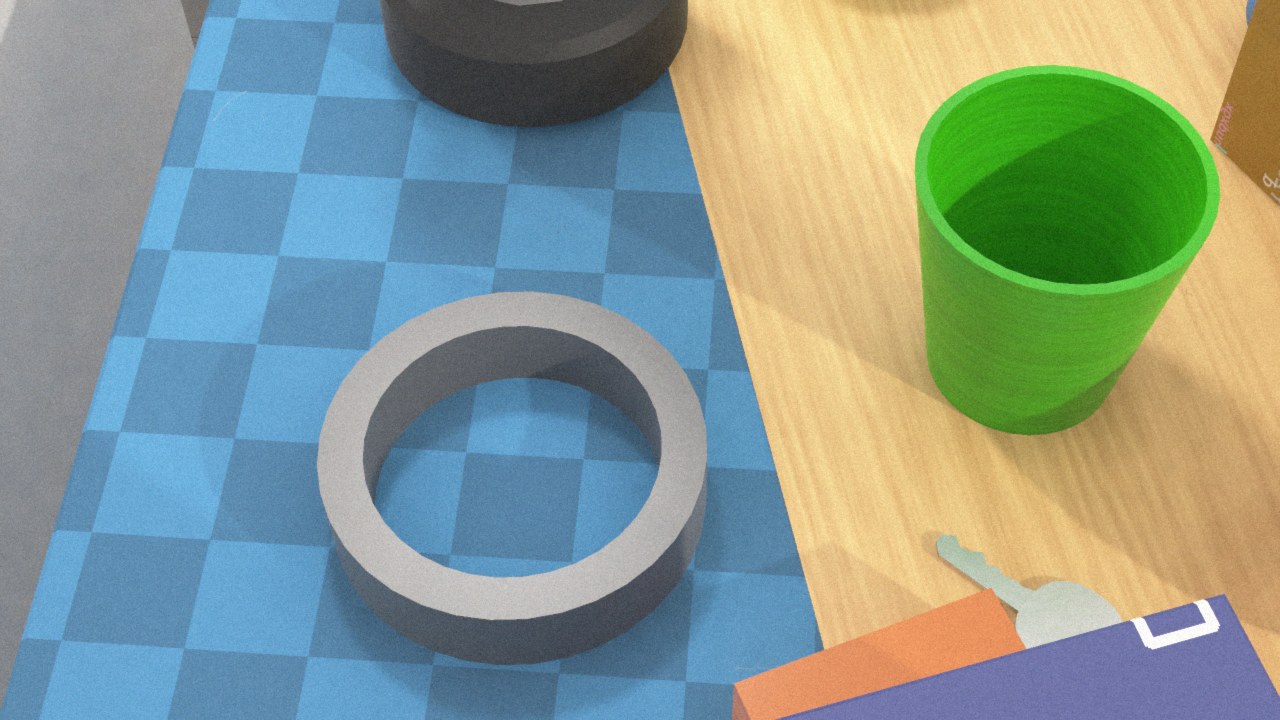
Give me the depth of the key at pixel (1030, 606). (in centimetres) Number only.
48.6
Need the closer of the spot at pixel (914, 126) and the spot at pixel (1051, 630) to the camera.
spot at pixel (1051, 630)
At what distance from the camera does the cup at pixel (1057, 217) appear? (in centimetres) Number only.
52.5
How far is the cup at pixel (1057, 217) from the key at pixel (1030, 606)? (in centimetres) Number only.
10.9
Could you estimate how far the spot at pixel (873, 624) is from the camera? (in centimetres) Number only.
48.7
How far apart are the spot at pixel (1277, 28) and the spot at pixel (420, 619) in real space, point to point? (in centimetres) Number only.
28.1
Report the point-to-point distance between the spot at pixel (873, 624) and the spot at pixel (1125, 66). (in centimetres) Number only.
21.3
What's the additional depth of the spot at pixel (1125, 66) compared with the spot at pixel (420, 619)? (in centimetres) Number only.
12.4
